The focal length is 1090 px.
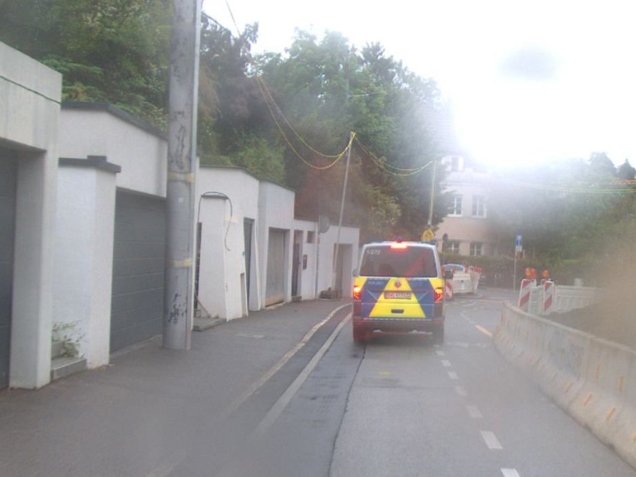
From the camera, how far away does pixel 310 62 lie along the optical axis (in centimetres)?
4916

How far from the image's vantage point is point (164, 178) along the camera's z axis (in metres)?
17.4

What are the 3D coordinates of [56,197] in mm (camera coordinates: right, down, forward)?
(-2683, -404, 11556)

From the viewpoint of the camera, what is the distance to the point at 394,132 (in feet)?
165

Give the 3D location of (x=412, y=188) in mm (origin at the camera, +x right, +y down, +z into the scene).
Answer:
(4510, -2261, 51824)

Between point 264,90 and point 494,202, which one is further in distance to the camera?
point 494,202

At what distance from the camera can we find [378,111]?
54690 mm

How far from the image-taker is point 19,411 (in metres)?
9.89

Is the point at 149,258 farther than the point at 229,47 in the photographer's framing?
No

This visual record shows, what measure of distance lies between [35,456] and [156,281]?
419 inches

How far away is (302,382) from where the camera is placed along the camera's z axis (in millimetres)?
13463

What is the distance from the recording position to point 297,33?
5087 centimetres

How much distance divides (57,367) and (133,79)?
67.7ft

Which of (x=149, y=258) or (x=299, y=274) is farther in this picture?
(x=299, y=274)

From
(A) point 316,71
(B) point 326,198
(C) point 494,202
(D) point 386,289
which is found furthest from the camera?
(C) point 494,202

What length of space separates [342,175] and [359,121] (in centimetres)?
922

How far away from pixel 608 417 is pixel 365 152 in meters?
41.0

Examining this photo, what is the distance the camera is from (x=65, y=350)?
12.9 metres

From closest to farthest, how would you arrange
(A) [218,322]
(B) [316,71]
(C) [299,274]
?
1. (A) [218,322]
2. (C) [299,274]
3. (B) [316,71]

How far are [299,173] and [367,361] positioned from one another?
25.1 m

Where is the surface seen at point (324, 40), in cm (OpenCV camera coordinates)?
(35, -876, 5113)

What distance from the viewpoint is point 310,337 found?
21378mm

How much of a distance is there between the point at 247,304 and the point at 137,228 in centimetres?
1088
